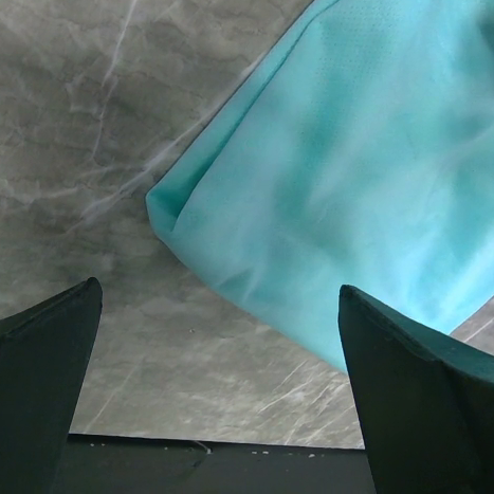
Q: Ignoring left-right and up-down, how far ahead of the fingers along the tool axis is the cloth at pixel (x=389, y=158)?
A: 6.1 centimetres
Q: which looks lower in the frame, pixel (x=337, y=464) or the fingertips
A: pixel (x=337, y=464)
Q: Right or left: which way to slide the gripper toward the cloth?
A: right
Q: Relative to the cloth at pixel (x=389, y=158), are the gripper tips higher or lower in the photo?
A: lower
